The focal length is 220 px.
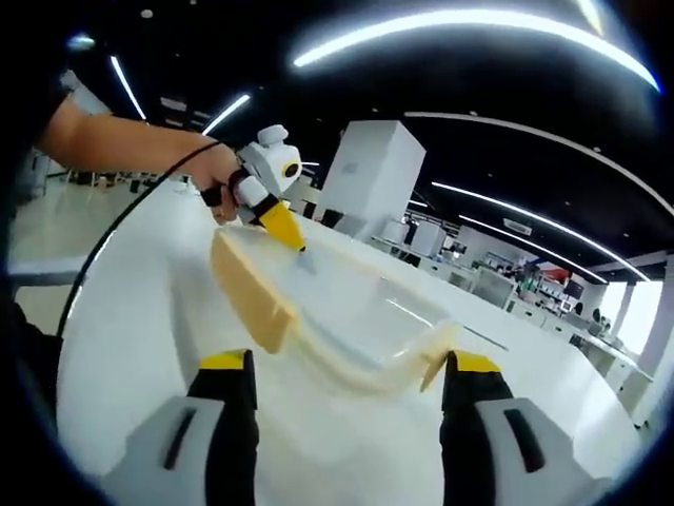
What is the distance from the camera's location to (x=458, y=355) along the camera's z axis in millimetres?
94

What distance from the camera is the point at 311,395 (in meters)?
0.135

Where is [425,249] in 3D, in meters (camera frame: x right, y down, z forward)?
(0.913, -0.099, 2.536)

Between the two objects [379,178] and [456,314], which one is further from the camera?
[379,178]

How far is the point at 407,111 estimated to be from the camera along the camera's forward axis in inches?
106.95

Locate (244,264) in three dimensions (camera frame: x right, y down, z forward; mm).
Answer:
(-60, 4, 118)

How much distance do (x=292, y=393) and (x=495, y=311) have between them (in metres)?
0.867

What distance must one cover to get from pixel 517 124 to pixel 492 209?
3.350 m

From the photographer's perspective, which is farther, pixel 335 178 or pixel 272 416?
pixel 335 178

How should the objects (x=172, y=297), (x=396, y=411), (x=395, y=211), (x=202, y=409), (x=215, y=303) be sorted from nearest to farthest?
(x=202, y=409), (x=396, y=411), (x=172, y=297), (x=215, y=303), (x=395, y=211)

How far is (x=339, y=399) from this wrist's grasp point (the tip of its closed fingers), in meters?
0.054

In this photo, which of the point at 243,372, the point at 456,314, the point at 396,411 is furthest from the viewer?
the point at 456,314

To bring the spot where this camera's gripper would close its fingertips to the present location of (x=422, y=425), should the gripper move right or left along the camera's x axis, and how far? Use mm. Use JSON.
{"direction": "right", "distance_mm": 46}

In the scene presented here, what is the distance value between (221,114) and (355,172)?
12.975 ft

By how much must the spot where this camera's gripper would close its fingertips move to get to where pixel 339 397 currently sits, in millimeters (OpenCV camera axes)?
(-18, 48, 14)

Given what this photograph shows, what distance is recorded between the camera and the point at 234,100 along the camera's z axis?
3.483 meters

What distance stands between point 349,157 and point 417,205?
9.597ft

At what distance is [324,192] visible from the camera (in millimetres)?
3662

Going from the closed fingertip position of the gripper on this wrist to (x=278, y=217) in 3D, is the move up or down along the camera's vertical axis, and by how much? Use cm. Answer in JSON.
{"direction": "up", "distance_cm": 9.2}

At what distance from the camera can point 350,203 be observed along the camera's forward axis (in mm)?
3247

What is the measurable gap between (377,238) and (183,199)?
246.4 centimetres

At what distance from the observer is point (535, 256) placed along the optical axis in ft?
14.526

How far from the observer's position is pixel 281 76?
2.552m

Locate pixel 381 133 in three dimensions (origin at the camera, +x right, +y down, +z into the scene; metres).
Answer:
(0.505, -1.913, 3.028)

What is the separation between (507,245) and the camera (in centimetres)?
495.5

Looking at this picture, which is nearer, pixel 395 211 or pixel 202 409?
pixel 202 409

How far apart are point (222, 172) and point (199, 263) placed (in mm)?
133
